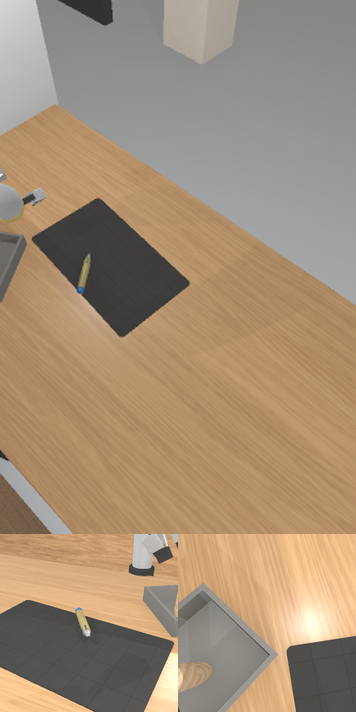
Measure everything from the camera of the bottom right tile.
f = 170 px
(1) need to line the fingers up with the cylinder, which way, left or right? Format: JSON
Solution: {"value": "left"}
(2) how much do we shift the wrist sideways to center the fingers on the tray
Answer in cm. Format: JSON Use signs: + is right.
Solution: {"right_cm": -10.9}
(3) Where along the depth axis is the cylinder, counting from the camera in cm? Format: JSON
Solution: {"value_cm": 14.9}
